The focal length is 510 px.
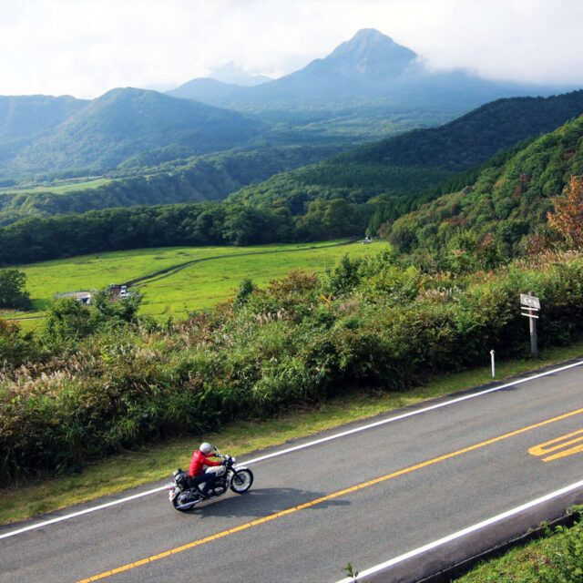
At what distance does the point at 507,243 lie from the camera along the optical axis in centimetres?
7531

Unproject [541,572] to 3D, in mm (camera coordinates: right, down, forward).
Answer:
(3512, 3947, 7148)

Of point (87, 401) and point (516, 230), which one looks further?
point (516, 230)

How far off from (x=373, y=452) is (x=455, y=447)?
190 cm

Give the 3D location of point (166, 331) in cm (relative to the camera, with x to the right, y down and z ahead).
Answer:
(-471, 149, 1916)

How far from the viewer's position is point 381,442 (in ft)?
40.0

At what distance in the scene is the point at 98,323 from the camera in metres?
23.2

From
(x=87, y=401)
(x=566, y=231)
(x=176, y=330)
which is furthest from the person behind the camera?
(x=566, y=231)

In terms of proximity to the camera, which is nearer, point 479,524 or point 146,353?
point 479,524

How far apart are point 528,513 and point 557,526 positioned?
1.06 meters

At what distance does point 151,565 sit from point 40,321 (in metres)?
60.0

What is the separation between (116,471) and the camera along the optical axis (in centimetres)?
1147

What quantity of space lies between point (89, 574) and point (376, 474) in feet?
18.9

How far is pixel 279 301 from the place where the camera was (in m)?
21.1

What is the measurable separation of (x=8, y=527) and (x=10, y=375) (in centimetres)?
620

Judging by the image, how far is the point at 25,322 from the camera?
6253 cm

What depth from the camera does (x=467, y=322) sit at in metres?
16.6

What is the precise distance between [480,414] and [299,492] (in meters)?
5.78

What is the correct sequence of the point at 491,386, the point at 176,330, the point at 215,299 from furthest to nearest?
1. the point at 215,299
2. the point at 176,330
3. the point at 491,386

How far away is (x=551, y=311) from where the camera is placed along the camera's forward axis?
722 inches

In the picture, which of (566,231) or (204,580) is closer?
(204,580)

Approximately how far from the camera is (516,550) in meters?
8.41

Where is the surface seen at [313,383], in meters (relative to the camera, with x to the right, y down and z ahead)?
(0.63, 2.59, 14.38)
